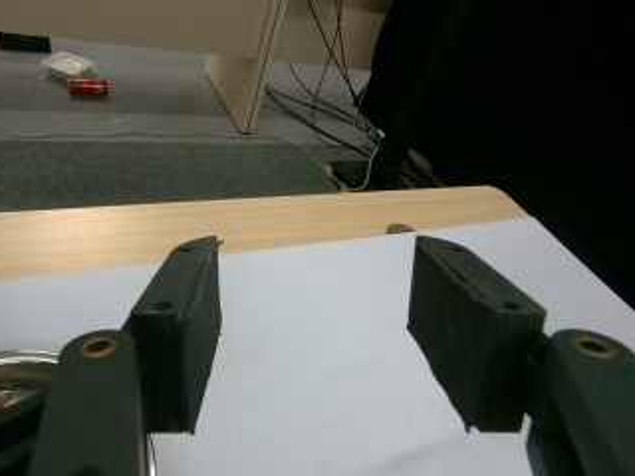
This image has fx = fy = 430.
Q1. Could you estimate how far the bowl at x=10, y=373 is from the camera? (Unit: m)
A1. Around 0.208 metres

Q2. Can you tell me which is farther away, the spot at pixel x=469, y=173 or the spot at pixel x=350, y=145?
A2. The spot at pixel x=350, y=145

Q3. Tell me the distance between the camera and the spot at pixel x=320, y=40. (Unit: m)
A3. Around 1.686 metres

